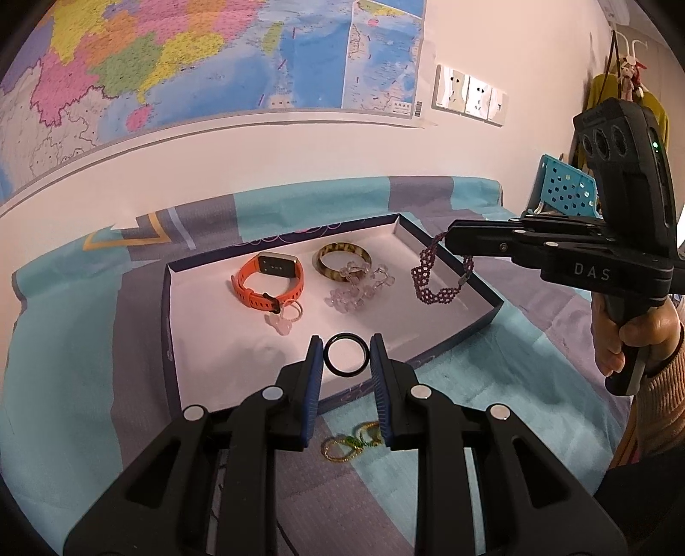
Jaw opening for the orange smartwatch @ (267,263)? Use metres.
Probably around 0.070 metres.
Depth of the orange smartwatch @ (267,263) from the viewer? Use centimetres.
Somewhere near 26.3 centimetres.
